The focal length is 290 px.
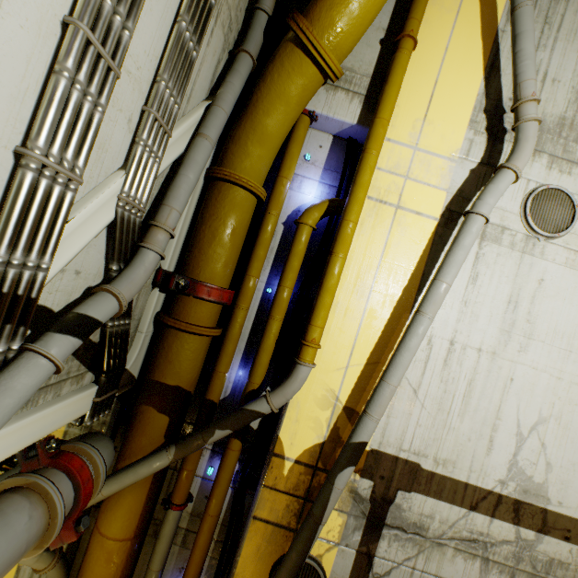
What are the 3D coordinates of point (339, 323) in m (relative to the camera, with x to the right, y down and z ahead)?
(0.74, 0.51, 4.38)

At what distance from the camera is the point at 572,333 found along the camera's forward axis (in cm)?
440

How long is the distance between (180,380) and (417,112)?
5298mm

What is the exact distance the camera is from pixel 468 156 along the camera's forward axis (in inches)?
176

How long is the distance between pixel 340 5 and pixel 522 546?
7.66 m

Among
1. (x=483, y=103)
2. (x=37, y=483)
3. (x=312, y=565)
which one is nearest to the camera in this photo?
(x=37, y=483)

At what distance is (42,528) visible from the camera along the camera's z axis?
7.44 ft

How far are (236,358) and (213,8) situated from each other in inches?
174

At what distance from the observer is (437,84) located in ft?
14.8

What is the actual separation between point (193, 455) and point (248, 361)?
1.54 metres

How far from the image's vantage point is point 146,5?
7.89ft

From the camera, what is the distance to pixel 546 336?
439 centimetres

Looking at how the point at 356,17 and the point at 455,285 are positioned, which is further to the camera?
the point at 455,285

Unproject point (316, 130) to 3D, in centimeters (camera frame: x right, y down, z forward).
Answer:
(45, -266, 494)

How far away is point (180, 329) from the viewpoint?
398cm

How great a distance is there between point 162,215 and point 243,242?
150 centimetres

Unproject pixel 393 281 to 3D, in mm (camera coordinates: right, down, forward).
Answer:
(1560, -118, 4403)

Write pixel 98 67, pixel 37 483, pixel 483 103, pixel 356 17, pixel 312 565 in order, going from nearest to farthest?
pixel 98 67
pixel 37 483
pixel 356 17
pixel 312 565
pixel 483 103

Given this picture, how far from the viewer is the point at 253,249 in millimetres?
4471

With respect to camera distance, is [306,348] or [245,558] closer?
[306,348]

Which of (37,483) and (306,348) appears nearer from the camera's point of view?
(37,483)

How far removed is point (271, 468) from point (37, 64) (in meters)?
4.85

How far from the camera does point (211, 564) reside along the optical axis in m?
4.67
